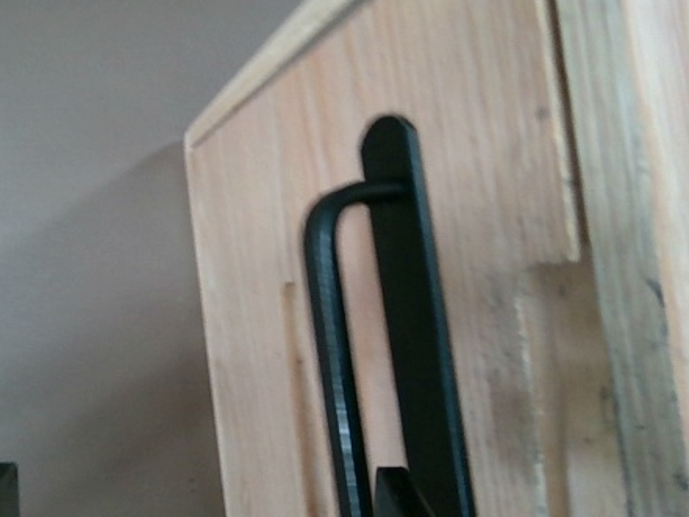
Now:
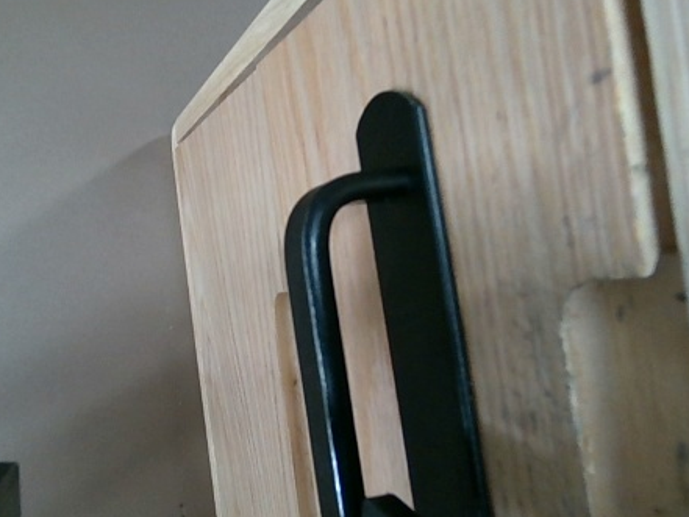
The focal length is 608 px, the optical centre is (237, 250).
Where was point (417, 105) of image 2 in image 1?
[409, 127]
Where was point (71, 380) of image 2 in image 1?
[91, 365]
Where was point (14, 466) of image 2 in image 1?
on the gripper
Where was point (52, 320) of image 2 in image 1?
[74, 311]
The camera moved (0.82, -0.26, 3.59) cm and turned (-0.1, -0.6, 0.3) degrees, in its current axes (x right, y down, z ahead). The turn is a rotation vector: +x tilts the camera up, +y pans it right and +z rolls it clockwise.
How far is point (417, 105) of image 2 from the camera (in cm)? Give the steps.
Same point in image 1: (409, 127)
Lens distortion: small
With the camera's turn undone = (409, 127) rotated by (0.1, 0.6, -0.3) degrees = (415, 125)
Disparity in y = 125 − 105 = 20 px
Pixels from centre = 125 − 250 = -125 px
Depth = (focal length × move down − pixels from centre × move ahead) ÷ disparity = (608 × (-0.26) − (-125) × 3.59) ÷ 20 = (-158.08 − (-448.75)) ÷ 20 = 290.67 ÷ 20 = 14.5 cm
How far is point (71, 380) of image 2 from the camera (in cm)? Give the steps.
Same point in image 1: (91, 365)
Lens distortion: small
With the camera's turn undone = (91, 365) rotated by (0.1, 0.6, -0.3) degrees = (98, 364)
Disparity in x = 98 − 71 = 27 px
Pixels from centre = 98 − 237 = -139 px
Depth = (focal length × move right − pixels from centre × move ahead) ÷ disparity = (608 × 0.82 − (-139) × 3.59) ÷ 27 = (498.56 − (-499.01)) ÷ 27 = 997.57 ÷ 27 = 36.9 cm
